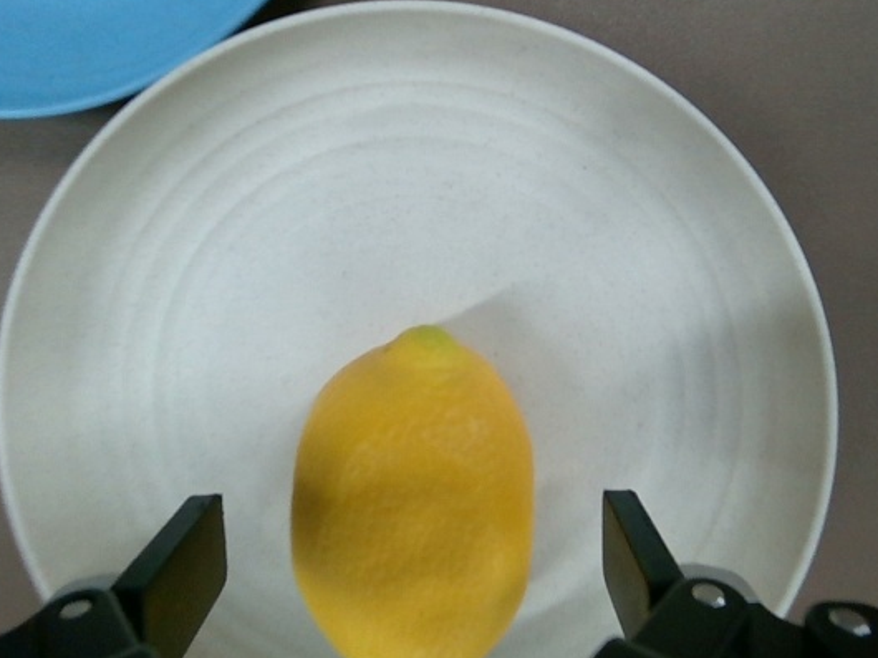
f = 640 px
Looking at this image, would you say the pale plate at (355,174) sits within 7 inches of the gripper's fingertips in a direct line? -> yes
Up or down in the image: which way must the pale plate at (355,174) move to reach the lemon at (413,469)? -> down
